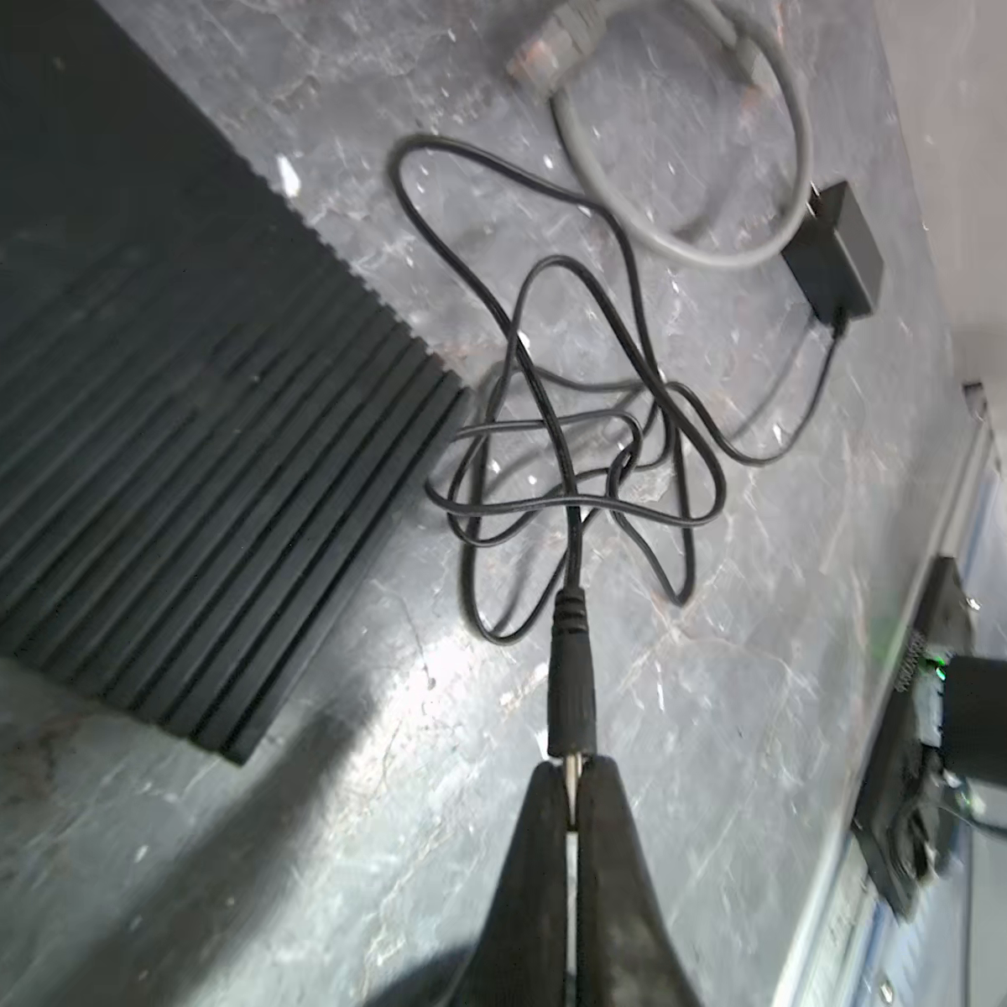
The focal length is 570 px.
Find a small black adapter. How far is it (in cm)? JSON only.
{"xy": [831, 253], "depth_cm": 24.8}
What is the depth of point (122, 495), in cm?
7.0
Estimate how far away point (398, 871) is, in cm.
11.6
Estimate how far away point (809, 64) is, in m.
0.296
